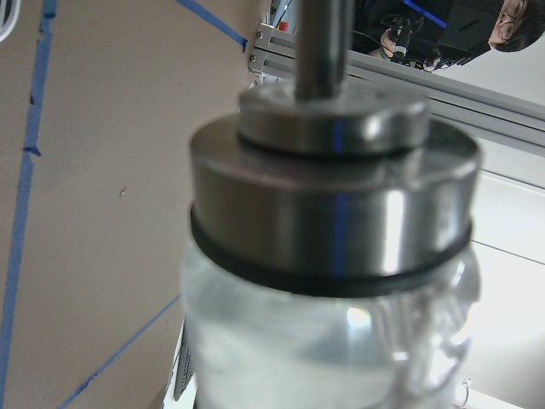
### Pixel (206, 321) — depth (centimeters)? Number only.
28.7

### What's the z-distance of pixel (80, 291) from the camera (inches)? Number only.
13.7

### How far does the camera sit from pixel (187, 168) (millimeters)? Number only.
497

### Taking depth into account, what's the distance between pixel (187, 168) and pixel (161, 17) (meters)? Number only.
0.201

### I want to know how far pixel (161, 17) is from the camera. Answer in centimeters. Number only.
32.9

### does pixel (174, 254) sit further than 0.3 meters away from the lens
yes

